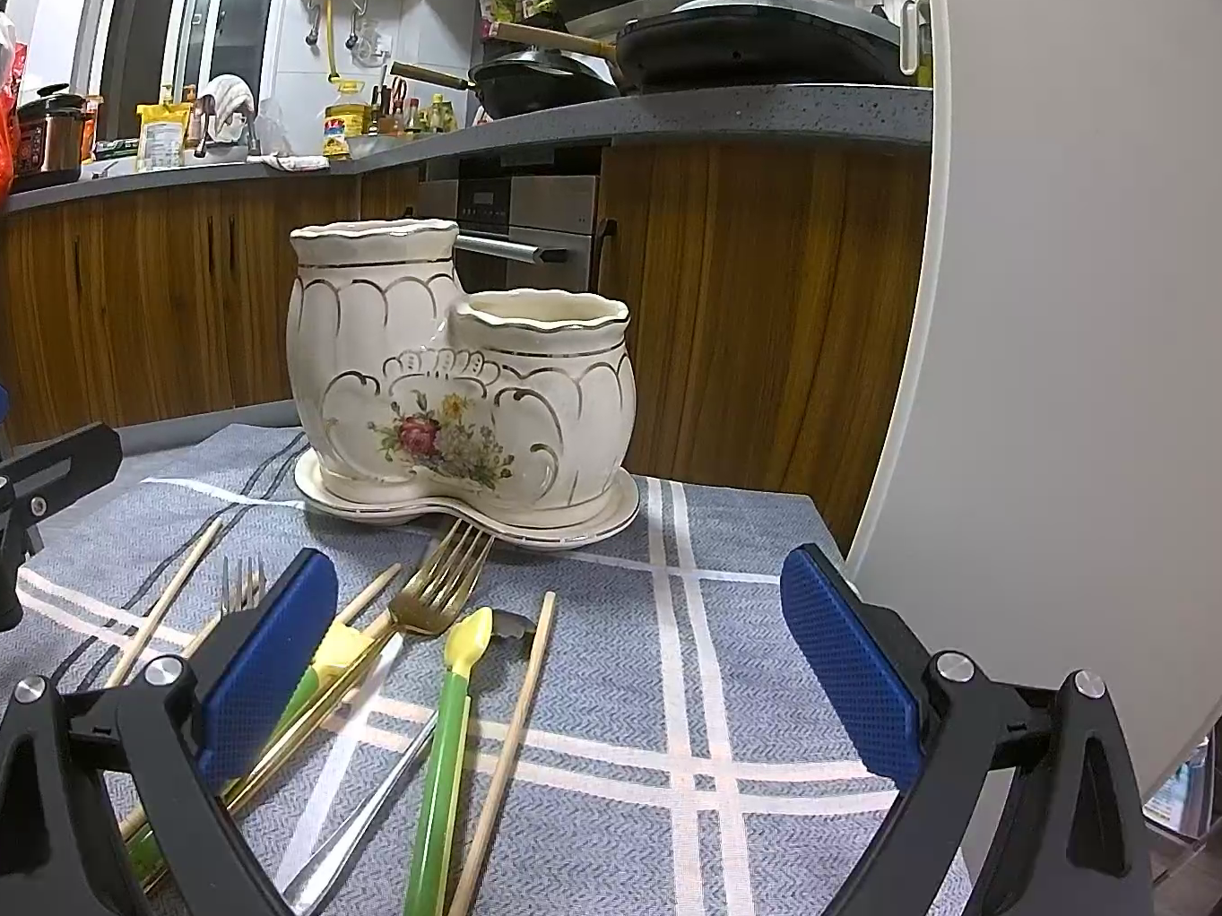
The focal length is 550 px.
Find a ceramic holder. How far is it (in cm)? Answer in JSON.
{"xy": [462, 387], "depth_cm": 23.8}
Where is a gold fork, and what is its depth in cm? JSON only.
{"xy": [421, 602], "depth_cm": 22.3}
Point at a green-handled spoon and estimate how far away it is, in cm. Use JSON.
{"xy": [440, 755], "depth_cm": 14.5}
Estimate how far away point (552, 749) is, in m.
0.162
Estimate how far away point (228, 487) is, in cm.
29.4
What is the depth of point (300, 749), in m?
0.147
